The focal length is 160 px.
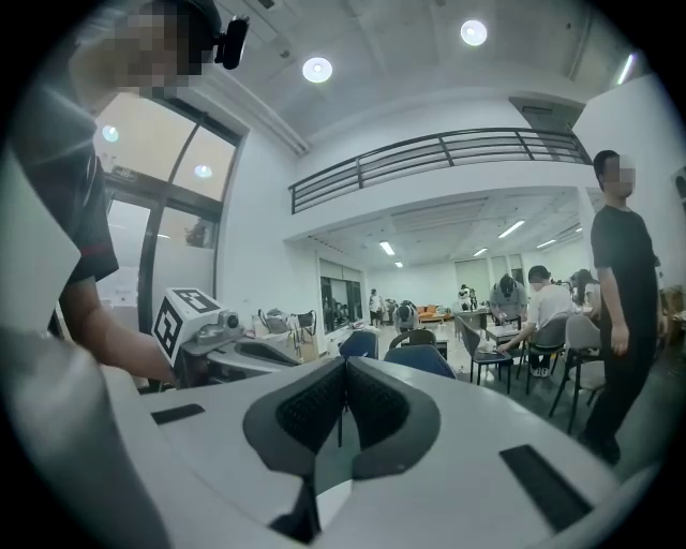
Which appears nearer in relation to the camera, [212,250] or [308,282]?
[212,250]

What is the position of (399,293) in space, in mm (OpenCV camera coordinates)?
(2005, 727, 5891)

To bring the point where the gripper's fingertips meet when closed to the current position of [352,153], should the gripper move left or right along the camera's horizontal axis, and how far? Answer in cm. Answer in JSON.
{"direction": "right", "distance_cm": 13.7}

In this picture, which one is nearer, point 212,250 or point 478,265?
point 212,250

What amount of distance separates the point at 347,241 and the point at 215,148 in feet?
12.142

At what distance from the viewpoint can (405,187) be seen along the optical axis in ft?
7.451

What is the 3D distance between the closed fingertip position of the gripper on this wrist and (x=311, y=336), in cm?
269.6

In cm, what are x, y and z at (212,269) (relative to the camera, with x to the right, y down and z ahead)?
(-217.9, -7.0, 221.3)

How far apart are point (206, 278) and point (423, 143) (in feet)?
14.633

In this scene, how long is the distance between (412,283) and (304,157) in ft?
17.436

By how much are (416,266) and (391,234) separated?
2.473 meters

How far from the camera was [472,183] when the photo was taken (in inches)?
73.45

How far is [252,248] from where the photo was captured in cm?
253.6

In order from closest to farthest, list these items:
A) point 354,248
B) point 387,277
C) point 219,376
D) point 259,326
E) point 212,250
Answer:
1. point 219,376
2. point 259,326
3. point 212,250
4. point 354,248
5. point 387,277

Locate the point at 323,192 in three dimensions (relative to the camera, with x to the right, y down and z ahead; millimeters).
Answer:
(-460, -1652, 3059)

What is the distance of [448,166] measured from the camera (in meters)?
2.120

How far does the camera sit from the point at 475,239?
418.0cm

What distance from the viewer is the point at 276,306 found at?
9.395ft

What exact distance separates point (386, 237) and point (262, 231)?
9.587 feet

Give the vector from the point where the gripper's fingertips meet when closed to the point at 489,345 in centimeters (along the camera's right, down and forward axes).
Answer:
(156.6, 72.9, 122.3)

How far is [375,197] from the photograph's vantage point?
2.454 metres

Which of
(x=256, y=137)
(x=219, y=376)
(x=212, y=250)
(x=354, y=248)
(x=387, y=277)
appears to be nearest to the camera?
(x=219, y=376)

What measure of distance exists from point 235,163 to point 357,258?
469.4cm

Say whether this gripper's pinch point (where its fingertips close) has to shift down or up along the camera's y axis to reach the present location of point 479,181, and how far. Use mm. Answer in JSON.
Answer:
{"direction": "up", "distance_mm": 1436}

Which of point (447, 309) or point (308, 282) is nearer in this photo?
point (308, 282)

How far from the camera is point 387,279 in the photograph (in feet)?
19.986

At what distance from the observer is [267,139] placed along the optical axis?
2.808 meters
